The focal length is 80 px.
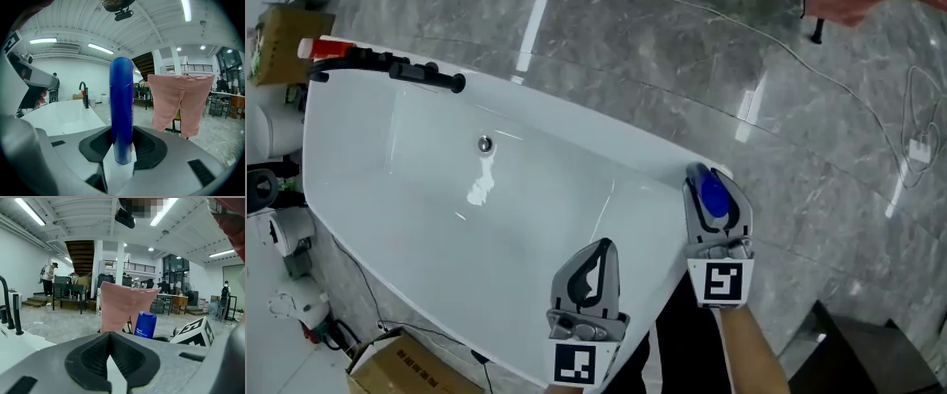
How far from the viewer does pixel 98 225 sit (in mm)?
1915

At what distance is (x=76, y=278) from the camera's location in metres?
2.262

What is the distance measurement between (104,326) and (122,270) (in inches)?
83.44

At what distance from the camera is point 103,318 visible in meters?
0.836

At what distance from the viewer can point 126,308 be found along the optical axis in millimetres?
717

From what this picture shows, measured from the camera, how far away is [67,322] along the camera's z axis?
1370 mm

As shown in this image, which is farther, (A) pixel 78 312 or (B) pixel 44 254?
(B) pixel 44 254

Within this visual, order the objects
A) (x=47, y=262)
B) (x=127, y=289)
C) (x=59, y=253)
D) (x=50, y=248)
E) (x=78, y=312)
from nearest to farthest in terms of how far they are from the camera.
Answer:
(x=127, y=289), (x=78, y=312), (x=50, y=248), (x=47, y=262), (x=59, y=253)

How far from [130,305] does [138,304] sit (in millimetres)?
73

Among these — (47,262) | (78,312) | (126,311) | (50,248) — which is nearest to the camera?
(126,311)

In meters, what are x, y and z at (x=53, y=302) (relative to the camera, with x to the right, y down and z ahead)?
(-2.060, 0.205, 1.804)

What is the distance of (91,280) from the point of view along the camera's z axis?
274.6cm

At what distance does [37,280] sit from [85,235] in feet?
9.155

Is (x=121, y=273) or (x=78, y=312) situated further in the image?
(x=121, y=273)

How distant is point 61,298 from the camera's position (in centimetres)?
221.5

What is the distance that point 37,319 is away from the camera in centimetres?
110.7

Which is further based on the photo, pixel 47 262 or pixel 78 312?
pixel 47 262

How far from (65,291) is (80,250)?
206.3cm

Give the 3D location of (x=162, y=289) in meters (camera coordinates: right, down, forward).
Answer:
(1.710, -0.282, 3.209)

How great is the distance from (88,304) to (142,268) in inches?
194.58

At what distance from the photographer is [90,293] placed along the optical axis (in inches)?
109.48

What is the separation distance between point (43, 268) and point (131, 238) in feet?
12.327

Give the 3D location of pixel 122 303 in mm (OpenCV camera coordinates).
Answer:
(-4, 67, 701)
